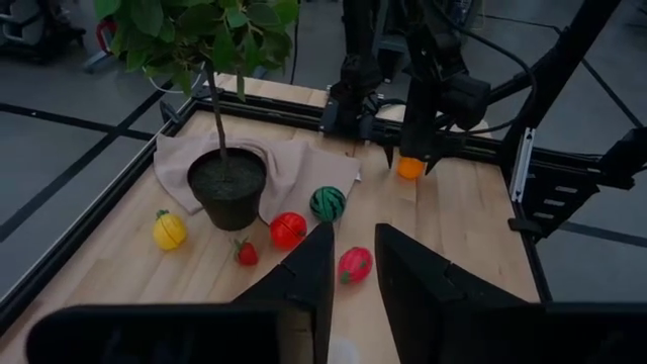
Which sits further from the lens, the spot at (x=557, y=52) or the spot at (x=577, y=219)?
spot at (x=577, y=219)

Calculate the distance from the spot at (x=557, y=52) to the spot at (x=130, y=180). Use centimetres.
79.7

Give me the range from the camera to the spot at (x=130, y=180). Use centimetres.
60.1

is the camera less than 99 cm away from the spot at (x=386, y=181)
yes

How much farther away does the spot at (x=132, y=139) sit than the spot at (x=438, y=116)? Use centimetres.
134.9

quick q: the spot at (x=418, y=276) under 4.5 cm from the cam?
no

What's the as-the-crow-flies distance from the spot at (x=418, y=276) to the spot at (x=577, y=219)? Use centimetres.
227.1

